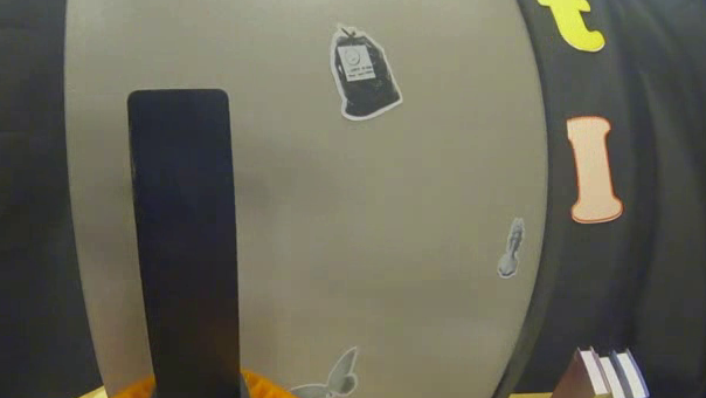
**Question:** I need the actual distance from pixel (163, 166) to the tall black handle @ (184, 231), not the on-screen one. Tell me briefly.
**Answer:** 0.9 inches

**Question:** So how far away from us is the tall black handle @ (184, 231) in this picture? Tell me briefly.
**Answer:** 4.2 inches.

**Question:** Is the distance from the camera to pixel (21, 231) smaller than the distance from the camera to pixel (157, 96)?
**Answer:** no

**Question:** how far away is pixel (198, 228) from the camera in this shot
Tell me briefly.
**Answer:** Approximately 4.3 inches.

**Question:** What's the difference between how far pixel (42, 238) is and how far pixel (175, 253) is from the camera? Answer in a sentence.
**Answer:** Pixel (42, 238) sits 27.1 inches further back.

